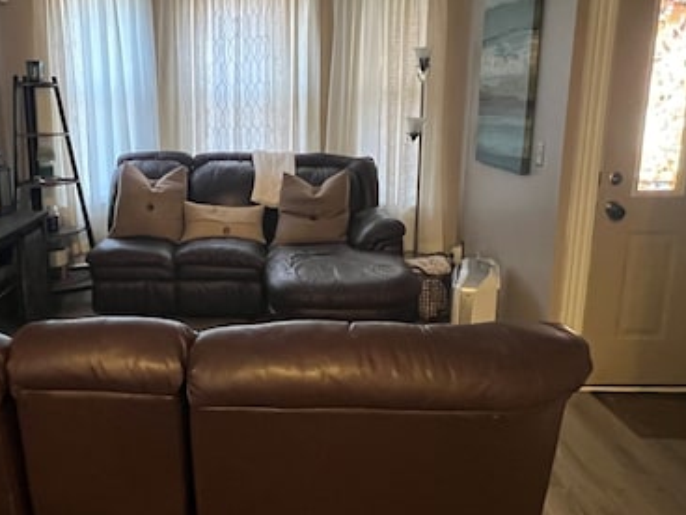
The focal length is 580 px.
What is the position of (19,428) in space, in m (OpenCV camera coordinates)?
(-0.59, 0.31, 0.99)

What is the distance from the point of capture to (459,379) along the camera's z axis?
105 centimetres

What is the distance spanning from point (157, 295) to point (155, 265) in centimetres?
20

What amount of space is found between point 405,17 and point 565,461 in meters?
3.10

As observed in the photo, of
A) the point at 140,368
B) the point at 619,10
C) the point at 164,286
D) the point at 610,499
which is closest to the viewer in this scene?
the point at 140,368

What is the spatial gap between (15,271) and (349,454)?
2.70 m

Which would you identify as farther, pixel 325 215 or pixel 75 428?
pixel 325 215

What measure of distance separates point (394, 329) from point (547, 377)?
0.87 feet

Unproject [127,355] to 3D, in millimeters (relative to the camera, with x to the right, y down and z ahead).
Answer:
(-379, 171, 984)

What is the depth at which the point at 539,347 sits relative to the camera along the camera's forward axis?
1109 mm

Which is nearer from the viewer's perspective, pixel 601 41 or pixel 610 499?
pixel 610 499

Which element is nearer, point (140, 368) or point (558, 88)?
point (140, 368)

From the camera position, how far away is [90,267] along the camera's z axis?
345 cm

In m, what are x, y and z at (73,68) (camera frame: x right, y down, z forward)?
(-1.98, -1.39, 4.00)

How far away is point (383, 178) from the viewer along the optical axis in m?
4.54

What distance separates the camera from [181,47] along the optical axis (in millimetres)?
4434

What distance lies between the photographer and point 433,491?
1118mm

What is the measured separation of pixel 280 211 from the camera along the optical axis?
395 cm

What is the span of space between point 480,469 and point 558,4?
8.20ft

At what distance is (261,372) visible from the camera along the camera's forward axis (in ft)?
3.29

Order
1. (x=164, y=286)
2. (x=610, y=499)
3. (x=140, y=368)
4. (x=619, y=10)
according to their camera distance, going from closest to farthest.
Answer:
(x=140, y=368), (x=610, y=499), (x=619, y=10), (x=164, y=286)

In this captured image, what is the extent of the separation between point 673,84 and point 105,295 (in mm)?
3196

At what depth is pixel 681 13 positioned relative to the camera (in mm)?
2797
